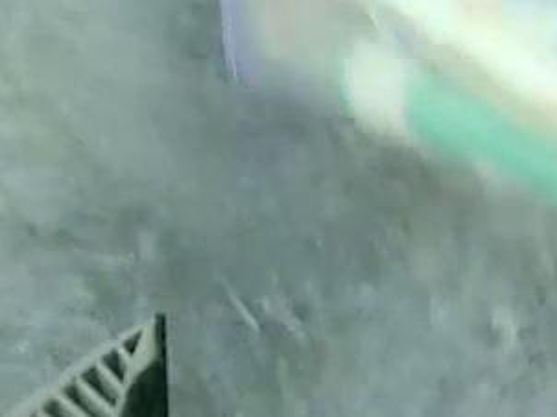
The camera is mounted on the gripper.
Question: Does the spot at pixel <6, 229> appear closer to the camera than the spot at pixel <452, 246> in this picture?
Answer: Yep.

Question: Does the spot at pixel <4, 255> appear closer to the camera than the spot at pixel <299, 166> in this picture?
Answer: Yep.

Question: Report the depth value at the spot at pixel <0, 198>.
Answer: Roughly 22.9 centimetres.

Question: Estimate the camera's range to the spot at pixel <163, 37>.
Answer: Roughly 25.5 centimetres.

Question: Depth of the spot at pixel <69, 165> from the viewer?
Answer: Roughly 23.8 centimetres.

